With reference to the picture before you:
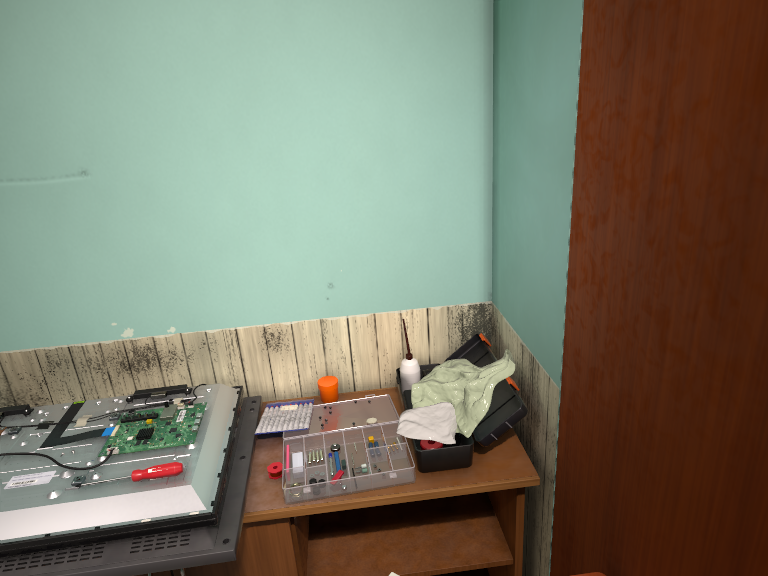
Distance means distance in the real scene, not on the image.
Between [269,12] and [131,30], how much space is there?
280 millimetres

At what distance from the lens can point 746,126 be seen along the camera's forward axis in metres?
0.476

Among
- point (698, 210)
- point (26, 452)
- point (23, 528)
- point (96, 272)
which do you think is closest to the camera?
point (698, 210)

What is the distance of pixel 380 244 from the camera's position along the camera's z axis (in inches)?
50.77

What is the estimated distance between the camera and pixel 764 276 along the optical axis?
0.472 metres

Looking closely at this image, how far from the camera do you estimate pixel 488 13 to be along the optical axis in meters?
1.133

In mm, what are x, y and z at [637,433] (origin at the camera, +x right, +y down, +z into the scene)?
(341, 196, 717)

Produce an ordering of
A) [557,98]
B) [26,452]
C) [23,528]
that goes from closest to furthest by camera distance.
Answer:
[557,98] → [23,528] → [26,452]

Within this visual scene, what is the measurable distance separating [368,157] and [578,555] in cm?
90.9

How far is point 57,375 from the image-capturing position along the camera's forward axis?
132.5 centimetres

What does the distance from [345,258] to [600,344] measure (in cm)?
66.7

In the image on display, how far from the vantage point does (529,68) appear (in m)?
0.964

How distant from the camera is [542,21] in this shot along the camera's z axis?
88.7cm

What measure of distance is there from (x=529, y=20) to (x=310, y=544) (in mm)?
1232

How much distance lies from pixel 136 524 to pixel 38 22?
3.222 ft

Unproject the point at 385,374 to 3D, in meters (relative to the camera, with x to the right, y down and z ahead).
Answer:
(0.004, 0.230, 1.418)

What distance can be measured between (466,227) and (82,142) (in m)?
0.878

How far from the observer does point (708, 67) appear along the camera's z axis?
1.691 ft

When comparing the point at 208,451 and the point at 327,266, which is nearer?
the point at 208,451

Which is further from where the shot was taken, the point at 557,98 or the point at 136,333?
the point at 136,333

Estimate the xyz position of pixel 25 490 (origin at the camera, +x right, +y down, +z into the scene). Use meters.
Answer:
(-0.674, 0.381, 1.000)

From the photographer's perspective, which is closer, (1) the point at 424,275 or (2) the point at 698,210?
(2) the point at 698,210

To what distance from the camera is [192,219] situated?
1.223m
